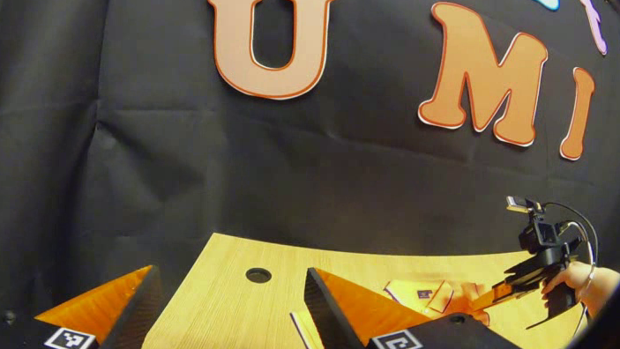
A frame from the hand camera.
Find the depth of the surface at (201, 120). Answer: Depth: 0.608 m.
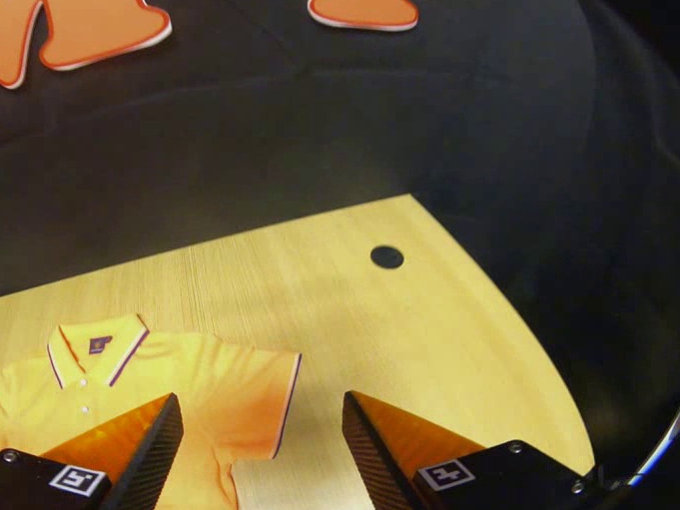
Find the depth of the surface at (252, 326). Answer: Depth: 0.374 m.
